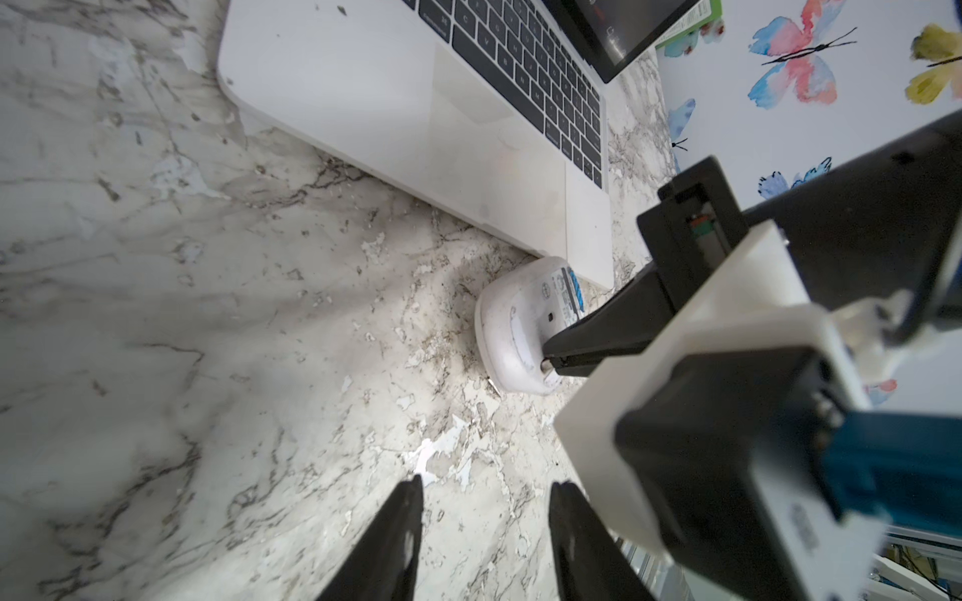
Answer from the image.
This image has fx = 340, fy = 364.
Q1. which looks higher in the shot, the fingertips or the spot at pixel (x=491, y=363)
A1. the spot at pixel (x=491, y=363)

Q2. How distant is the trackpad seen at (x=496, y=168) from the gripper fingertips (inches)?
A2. about 7.2 inches

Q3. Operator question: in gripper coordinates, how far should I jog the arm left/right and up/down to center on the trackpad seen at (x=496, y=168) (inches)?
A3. right by 0.3 inches, up by 2.5 inches

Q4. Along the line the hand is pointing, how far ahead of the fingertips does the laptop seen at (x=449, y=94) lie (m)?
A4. about 0.163 meters

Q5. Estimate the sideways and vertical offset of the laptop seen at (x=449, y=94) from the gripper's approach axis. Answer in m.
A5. left by 0.021 meters, up by 0.102 meters

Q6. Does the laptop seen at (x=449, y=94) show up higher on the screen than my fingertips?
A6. yes

